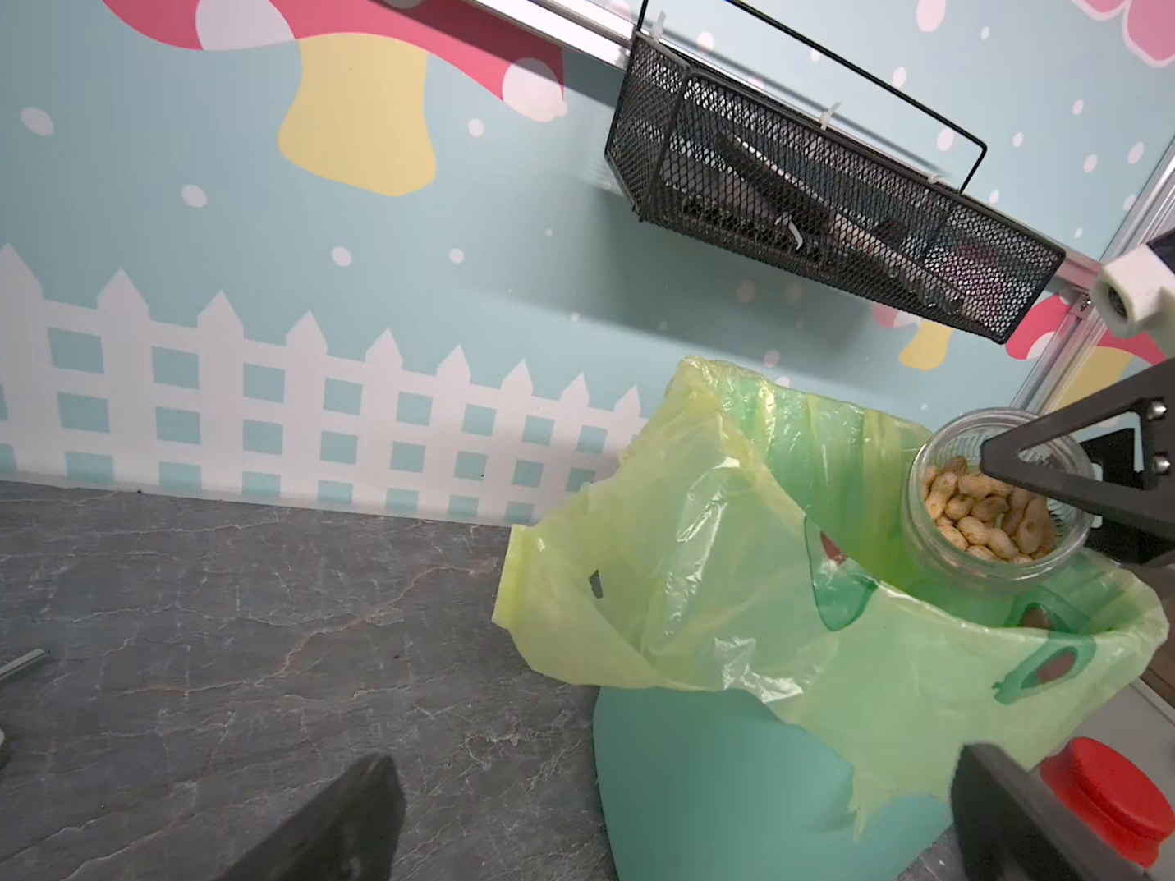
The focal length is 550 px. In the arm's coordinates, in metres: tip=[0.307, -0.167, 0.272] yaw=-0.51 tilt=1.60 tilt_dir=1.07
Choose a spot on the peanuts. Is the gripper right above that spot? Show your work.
Peanuts: pixel (982, 520)
Going straight down, the gripper lands: below the image
Gap right in the image ≈ 0.163 m
Gap up in the image ≈ 0.175 m
Image right, in the arm's axes = (cos(yaw), sin(yaw)) = (cos(-0.51), sin(-0.51)) = (0.873, -0.488)
Image up, in the arm's axes = (-sin(yaw), cos(yaw)) = (0.488, 0.873)
Move = gap right × image right + gap up × image up = 0.163 × (0.873, -0.488) + 0.175 × (0.488, 0.873) = (0.228, 0.073) m
Goal = tip + move = (0.307, -0.167) + (0.228, 0.073) = (0.535, -0.094) m
Length of the move = √(0.228² + 0.073²) = 0.239 m
Lined up (within 0.02 m)? 0.239 ≥ 0.02, so no
